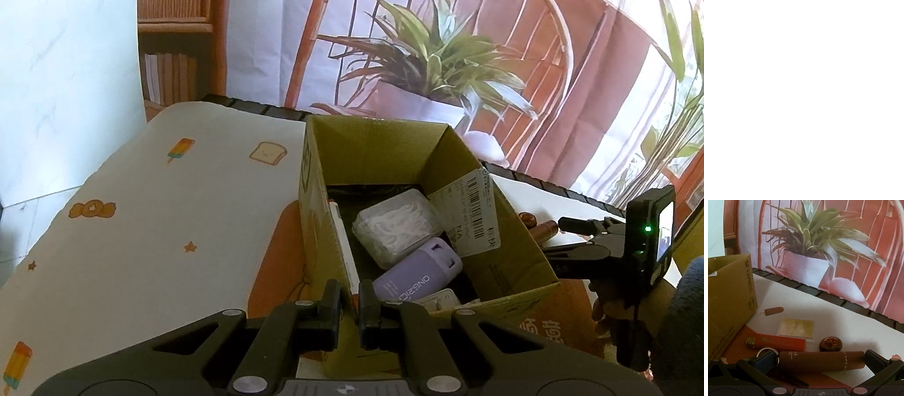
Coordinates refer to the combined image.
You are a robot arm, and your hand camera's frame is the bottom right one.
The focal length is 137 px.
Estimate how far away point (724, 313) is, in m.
0.14
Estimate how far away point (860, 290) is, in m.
0.28
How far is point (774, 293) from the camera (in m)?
0.29
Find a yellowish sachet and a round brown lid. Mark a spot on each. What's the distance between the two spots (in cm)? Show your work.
Yellowish sachet: at (795, 330), depth ≈ 20.4 cm
Round brown lid: at (831, 344), depth ≈ 17.6 cm
Difference across the image ≈ 5.4 cm
Depth difference = 20.4 − 17.6 = 2.8 cm
Distance = √(difference across the image² + depth difference²) = √(5.4² + 2.8²) = 6.1 cm
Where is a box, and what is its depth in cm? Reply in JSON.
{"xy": [716, 304], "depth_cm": 12.5}
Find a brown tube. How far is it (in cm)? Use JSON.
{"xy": [821, 362], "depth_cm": 14.1}
